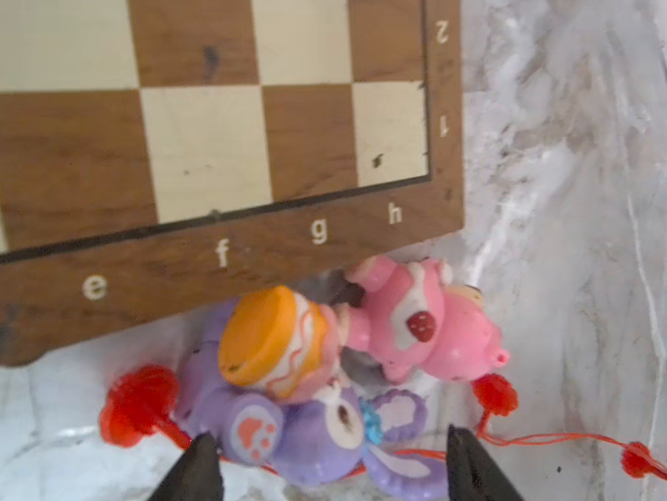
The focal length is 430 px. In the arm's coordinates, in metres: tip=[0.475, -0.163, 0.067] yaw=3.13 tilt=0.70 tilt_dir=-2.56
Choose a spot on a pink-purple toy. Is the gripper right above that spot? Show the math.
Pink-purple toy: at (303, 430)
Spot straight below the gripper: (301, 417)
Offset right in the picture ≈ 0.001 m
Offset up in the picture ≈ -0.003 m
Picture right, in the arm's axes = (cos(yaw), sin(yaw)) = (cos(3.13), sin(3.13)) = (-1.000, 0.012)
Picture up, in the arm's axes = (-sin(yaw), cos(yaw)) = (-0.012, -1.000)
Move = offset right × picture right + offset up × picture up = 0.001 × (-1.000, 0.012) + (-0.003) × (-0.012, -1.000) = (-0.001, 0.003) m
New position = tip + move = (0.475, -0.163) + (-0.001, 0.003) = (0.474, -0.160) m
Length of the move = √((-0.001)² + 0.003²) = 0.003 m
Lined up (within 0.02 m)? 0.003 < 0.02, so yes
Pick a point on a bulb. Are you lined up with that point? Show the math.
Bulb: at (136, 406)
Spot straight below the gripper: (301, 417)
Offset right in the picture ≈ -0.033 m
Offset up in the picture ≈ 0.003 m
Picture right, in the arm's axes = (cos(yaw), sin(yaw)) = (cos(3.13), sin(3.13)) = (-1.000, 0.012)
Picture up, in the arm's axes = (-sin(yaw), cos(yaw)) = (-0.012, -1.000)
Move = offset right × picture right + offset up × picture up = -0.033 × (-1.000, 0.012) + 0.003 × (-0.012, -1.000) = (0.033, -0.003) m
New position = tip + move = (0.475, -0.163) + (0.033, -0.003) = (0.508, -0.166) m
Length of the move = √(0.033² + (-0.003)²) = 0.033 m
Lined up (within 0.02 m)? 0.033 ≥ 0.02, so no
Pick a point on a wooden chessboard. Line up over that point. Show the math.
Wooden chessboard: at (63, 42)
Spot straight below the gripper: (301, 417)
Offset right in the picture ≈ -0.046 m
Offset up in the picture ≈ 0.079 m
Picture right, in the arm's axes = (cos(yaw), sin(yaw)) = (cos(3.13), sin(3.13)) = (-1.000, 0.012)
Picture up, in the arm's axes = (-sin(yaw), cos(yaw)) = (-0.012, -1.000)
Move = offset right × picture right + offset up × picture up = -0.046 × (-1.000, 0.012) + 0.079 × (-0.012, -1.000) = (0.045, -0.080) m
New position = tip + move = (0.475, -0.163) + (0.045, -0.080) = (0.520, -0.243) m
Length of the move = √(0.045² + (-0.080)²) = 0.092 m
Lined up already (within 0.02 m)? 0.092 ≥ 0.02, so no
